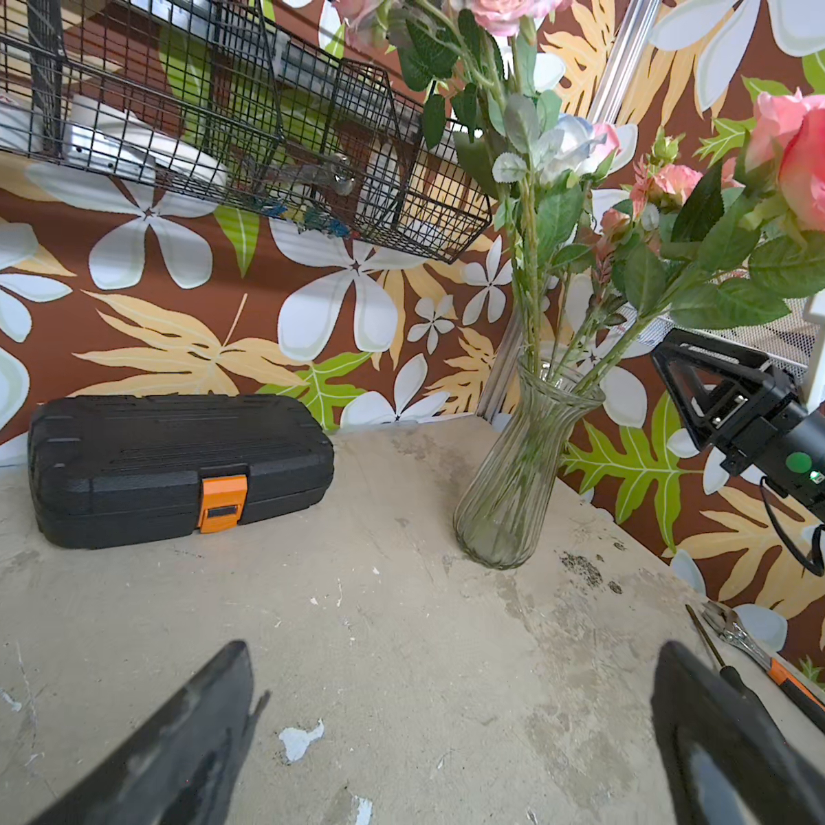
hmm, the black case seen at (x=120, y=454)... left of my hand or right? With the gripper as reference, the black case sits to the left.
how much further does the gripper need to advance to be level with the black case The fingertips would draw level with the black case after a forward move of 26.1 centimeters.
my fingertips and the vase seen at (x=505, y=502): how far apart? The distance separating the vase from the fingertips is 41.2 centimeters.
